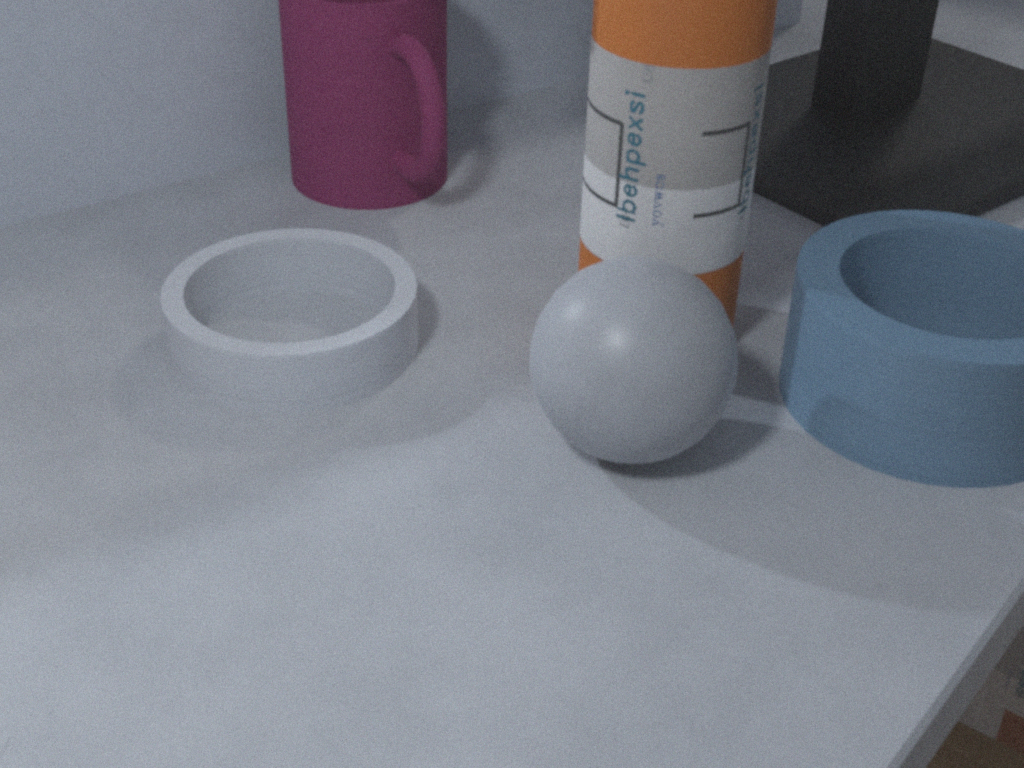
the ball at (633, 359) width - 64mm
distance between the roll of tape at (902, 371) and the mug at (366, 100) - 259mm
